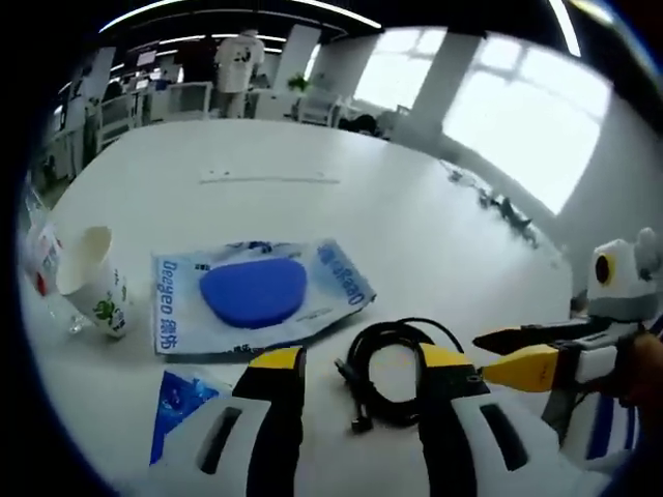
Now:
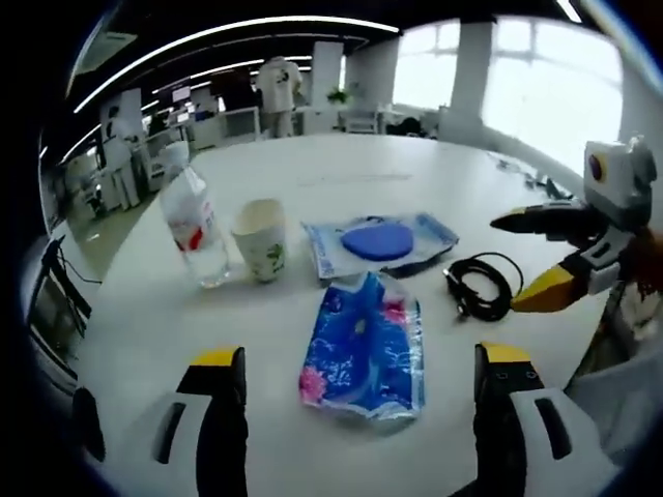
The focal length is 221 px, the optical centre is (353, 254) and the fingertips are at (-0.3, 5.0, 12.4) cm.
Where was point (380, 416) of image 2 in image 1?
out of view
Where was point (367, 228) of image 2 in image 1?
[244, 264]
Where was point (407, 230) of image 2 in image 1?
[300, 272]
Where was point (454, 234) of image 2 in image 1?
[369, 286]
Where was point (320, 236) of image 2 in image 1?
[172, 277]
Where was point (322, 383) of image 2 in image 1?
out of view
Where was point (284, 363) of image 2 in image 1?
out of view
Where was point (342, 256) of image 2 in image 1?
[195, 315]
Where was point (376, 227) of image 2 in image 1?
[258, 262]
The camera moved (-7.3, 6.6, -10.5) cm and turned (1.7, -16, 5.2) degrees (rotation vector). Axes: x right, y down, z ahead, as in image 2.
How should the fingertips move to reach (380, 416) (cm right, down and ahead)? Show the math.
Same point in image 1: out of view, so can't triangulate
Estimated depth ≈ 12.9 cm
Right of the camera ≈ 2.0 cm
Down from the camera ≈ 11.9 cm
Offset = (right, down, depth) - fingertips = (2.0, 11.9, 12.9) - (-0.3, 5.0, 12.4) = (2.3, 6.9, 0.5) cm
Between the fingers? no
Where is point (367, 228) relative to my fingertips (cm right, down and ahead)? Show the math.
Same point in image 1: (244, 264)
Lens distortion: too large to triangulate
Estimated depth ≈ 33.5 cm
Right of the camera ≈ 2.0 cm
Down from the camera ≈ -4.1 cm
Offset = (right, down, depth) - fingertips = (2.0, -4.1, 33.5) - (-0.3, 5.0, 12.4) = (2.3, -9.1, 21.1) cm
Between the fingers? no
